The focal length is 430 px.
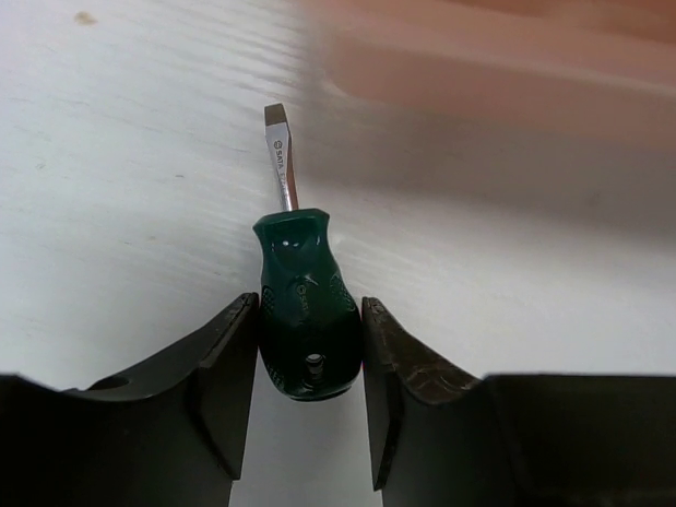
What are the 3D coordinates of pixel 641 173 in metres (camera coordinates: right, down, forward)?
(0.120, -0.032, 0.171)

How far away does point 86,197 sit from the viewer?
156 millimetres

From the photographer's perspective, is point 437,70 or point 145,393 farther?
point 437,70

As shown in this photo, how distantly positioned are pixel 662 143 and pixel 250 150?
6.28 inches

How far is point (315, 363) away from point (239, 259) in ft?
0.186

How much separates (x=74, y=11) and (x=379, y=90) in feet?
0.364

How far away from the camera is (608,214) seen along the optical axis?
0.172 m

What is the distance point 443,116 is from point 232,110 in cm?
7.9

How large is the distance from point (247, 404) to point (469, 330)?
0.098 meters

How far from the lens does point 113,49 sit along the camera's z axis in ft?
0.491

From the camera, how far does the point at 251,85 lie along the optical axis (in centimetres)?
15.5

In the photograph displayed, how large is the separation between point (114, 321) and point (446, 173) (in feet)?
0.462

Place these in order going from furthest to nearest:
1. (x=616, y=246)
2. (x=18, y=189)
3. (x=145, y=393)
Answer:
(x=616, y=246)
(x=18, y=189)
(x=145, y=393)

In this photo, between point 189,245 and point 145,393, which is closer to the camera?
point 145,393

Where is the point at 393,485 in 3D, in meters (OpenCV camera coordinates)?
(0.009, 0.038, 0.069)

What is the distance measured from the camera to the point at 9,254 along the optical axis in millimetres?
157

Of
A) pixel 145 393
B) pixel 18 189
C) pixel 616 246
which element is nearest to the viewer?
pixel 145 393

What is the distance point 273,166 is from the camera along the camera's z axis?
156 mm

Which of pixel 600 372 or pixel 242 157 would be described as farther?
pixel 600 372

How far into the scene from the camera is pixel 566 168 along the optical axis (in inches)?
6.63

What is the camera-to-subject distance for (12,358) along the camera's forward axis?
0.535 ft

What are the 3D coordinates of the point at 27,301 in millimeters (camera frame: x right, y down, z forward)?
(-120, 18, 160)

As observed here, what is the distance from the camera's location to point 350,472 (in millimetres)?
181
